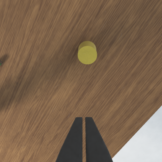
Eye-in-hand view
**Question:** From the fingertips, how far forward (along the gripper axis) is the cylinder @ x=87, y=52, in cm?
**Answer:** 27.6 cm along the approach axis.

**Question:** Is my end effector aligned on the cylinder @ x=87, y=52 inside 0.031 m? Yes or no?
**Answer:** No

